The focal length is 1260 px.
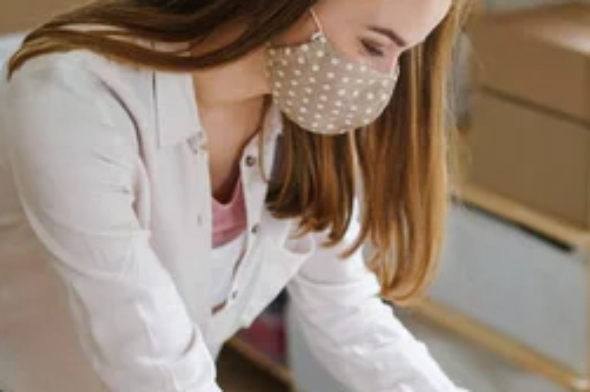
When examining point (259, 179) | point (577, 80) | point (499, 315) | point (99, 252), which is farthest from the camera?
point (499, 315)

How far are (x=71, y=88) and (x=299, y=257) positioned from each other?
0.38 meters

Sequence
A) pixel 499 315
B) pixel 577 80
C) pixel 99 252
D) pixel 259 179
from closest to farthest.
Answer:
1. pixel 99 252
2. pixel 259 179
3. pixel 577 80
4. pixel 499 315

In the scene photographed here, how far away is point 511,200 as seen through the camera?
199 cm

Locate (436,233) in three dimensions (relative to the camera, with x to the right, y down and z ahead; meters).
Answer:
(0.15, 0.04, 1.35)

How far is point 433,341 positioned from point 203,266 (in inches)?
43.8

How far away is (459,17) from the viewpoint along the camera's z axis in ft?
4.10

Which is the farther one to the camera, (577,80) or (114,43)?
(577,80)

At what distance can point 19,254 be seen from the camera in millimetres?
1295

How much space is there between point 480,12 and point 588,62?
0.43m

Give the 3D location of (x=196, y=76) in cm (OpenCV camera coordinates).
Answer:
(-9, -11, 119)

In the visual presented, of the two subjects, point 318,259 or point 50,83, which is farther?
point 318,259

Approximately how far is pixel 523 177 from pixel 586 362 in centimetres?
31

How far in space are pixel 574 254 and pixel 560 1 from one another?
546mm

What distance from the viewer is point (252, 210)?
1.31 meters

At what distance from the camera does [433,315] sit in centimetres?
223

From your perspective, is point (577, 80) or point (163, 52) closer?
point (163, 52)

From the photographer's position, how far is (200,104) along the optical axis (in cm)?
123

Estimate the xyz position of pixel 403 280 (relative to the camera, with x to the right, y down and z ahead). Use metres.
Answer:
(0.12, 0.09, 1.38)

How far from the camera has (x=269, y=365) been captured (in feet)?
9.12

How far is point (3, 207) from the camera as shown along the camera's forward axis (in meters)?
1.27

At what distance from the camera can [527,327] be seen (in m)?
2.05

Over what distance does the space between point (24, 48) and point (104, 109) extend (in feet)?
0.39
